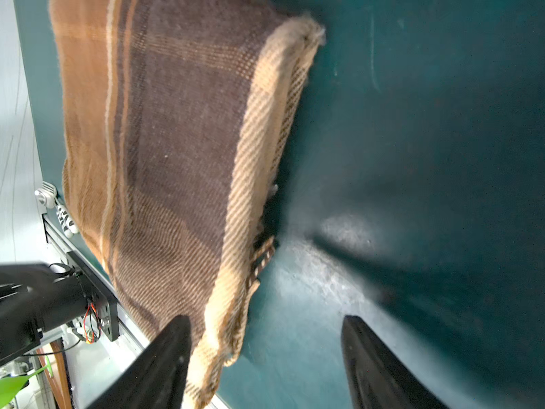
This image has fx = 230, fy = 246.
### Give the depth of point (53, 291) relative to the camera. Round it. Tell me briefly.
Point (53, 291) appears at a camera distance of 30 cm.

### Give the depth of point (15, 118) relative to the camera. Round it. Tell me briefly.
Point (15, 118) appears at a camera distance of 41 cm.

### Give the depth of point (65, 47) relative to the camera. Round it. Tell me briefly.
Point (65, 47) appears at a camera distance of 17 cm.

